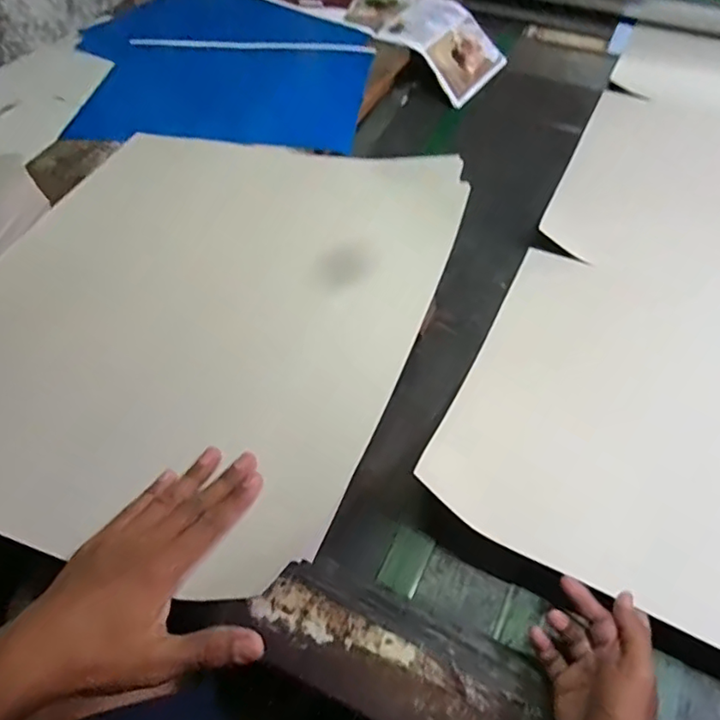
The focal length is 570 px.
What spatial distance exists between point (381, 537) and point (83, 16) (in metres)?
1.121

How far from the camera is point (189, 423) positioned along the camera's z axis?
668 mm

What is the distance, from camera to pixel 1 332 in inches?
22.79

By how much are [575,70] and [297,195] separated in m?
0.715

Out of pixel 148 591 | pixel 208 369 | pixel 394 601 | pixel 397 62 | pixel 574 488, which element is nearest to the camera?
pixel 148 591

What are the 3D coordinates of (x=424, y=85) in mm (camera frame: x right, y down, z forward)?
(118, -489, 1002)

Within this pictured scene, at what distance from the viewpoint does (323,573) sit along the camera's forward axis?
0.553 m

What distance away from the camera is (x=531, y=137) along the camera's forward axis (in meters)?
0.953

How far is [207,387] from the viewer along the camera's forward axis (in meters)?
0.676

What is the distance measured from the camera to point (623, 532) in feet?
1.878

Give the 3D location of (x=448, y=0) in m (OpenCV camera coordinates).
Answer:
(0.176, -0.703, 1.096)

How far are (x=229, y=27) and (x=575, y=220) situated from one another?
757mm

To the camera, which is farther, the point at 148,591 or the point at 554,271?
the point at 554,271

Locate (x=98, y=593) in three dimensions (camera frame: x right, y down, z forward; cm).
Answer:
(-15.6, 14.1, 35.6)

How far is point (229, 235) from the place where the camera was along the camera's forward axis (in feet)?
2.297

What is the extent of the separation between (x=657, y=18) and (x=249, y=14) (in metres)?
0.829

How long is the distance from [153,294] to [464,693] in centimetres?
51.2

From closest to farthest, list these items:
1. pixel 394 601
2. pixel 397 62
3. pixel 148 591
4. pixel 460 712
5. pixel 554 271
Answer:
pixel 148 591 → pixel 460 712 → pixel 394 601 → pixel 554 271 → pixel 397 62

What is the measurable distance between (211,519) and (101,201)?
45.6 cm

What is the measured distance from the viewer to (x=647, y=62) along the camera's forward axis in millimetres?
1069

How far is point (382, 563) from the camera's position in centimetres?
56.0

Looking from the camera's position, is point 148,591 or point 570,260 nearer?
point 148,591

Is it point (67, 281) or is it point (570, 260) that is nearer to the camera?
point (67, 281)
